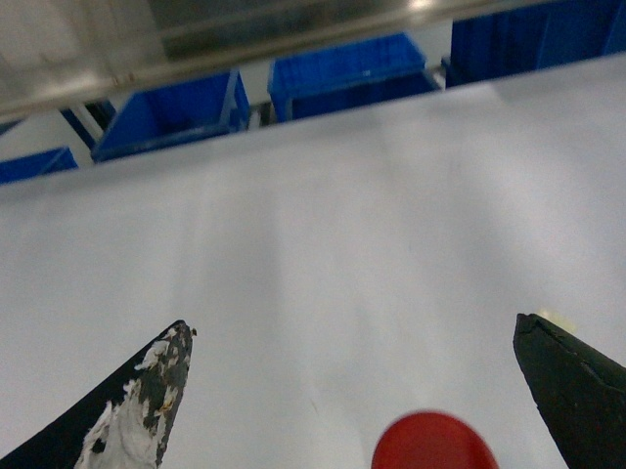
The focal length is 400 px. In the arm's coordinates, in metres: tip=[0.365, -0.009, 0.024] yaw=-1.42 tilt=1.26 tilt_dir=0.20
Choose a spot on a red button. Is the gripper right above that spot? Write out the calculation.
Red button: at (414, 445)
Spot straight below the gripper: (385, 453)
Gap right in the image: about 0.010 m
Gap up in the image: about -0.018 m (as if seen from straight overhead; perspective puts the point's pixel above the landing spot)
Image right, in the arm's axes = (cos(yaw), sin(yaw)) = (cos(-1.42), sin(-1.42)) = (0.150, -0.989)
Image up, in the arm's axes = (-sin(yaw), cos(yaw)) = (0.989, 0.150)
Move = gap right * image right + gap up * image up = 0.010 * (0.150, -0.989) + (-0.018) * (0.989, 0.150) = (-0.016, -0.013) m
Goal = tip + move = (0.365, -0.009) + (-0.016, -0.013) = (0.349, -0.022) m
Distance to move = sqrt((-0.016)^2 + (-0.013)^2) = 0.021 m
Lined up (within 0.02 m)? 0.021 >= 0.02, so no
